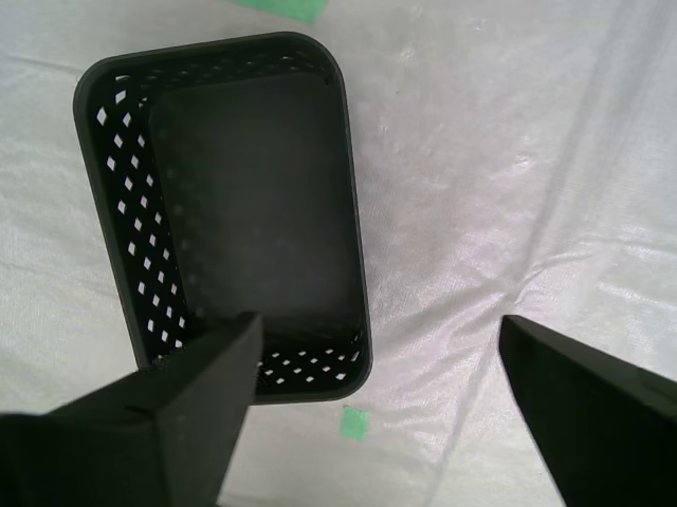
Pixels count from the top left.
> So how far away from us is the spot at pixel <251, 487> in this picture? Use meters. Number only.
0.329
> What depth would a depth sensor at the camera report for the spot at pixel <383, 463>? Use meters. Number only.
0.313
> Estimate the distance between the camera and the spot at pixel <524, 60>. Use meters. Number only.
0.232
